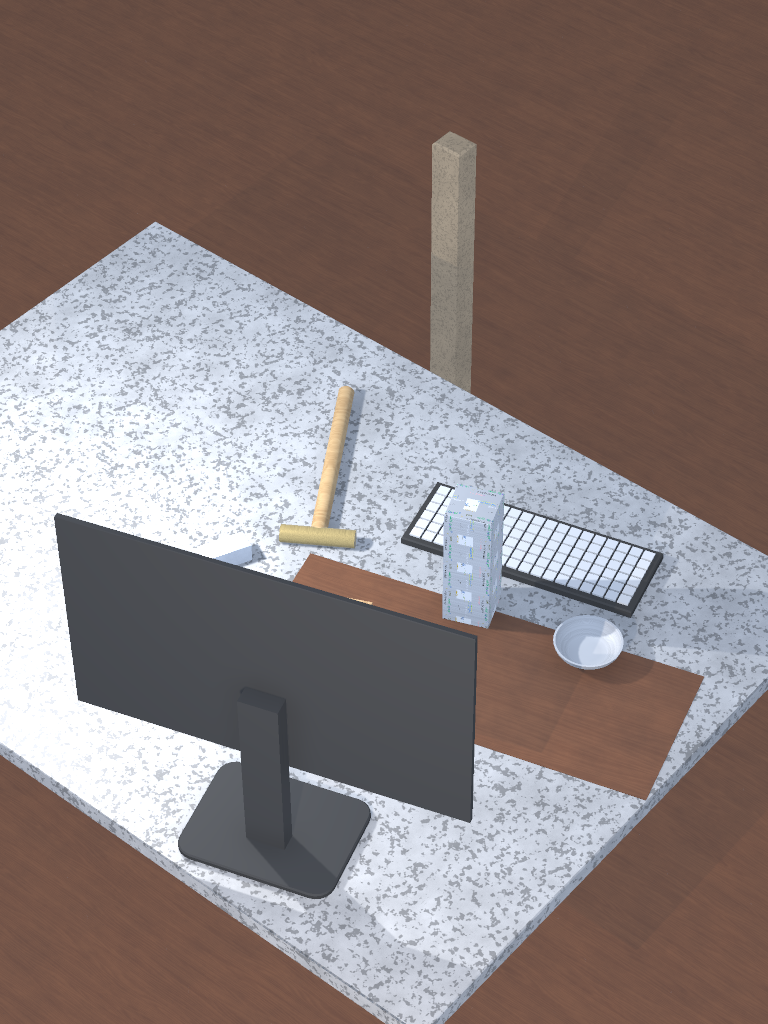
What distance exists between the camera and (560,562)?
3.804 metres

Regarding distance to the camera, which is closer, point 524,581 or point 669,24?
point 524,581

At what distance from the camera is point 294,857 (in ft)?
11.274

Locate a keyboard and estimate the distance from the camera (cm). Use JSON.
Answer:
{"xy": [552, 555], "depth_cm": 381.3}

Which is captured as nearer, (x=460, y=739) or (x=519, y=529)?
(x=460, y=739)

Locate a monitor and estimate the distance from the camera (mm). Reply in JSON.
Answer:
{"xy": [272, 697], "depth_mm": 3274}

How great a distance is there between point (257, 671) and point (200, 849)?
0.319 meters

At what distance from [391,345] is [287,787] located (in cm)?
223.7

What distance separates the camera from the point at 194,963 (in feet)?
14.427

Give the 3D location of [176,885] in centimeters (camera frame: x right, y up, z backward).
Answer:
(-35.4, -63.7, -451.2)

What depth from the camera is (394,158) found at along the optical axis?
5955 millimetres

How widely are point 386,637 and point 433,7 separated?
3535 mm

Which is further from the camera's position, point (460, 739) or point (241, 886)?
point (241, 886)

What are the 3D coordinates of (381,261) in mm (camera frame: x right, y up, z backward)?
(-5, 539, -5696)

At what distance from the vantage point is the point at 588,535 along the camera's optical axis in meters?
3.842

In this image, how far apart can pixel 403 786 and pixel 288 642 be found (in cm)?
25.4

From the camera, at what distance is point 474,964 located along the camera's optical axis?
3327 millimetres

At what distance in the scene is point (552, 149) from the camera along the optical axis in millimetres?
5975

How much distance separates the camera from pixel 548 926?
175.08 inches
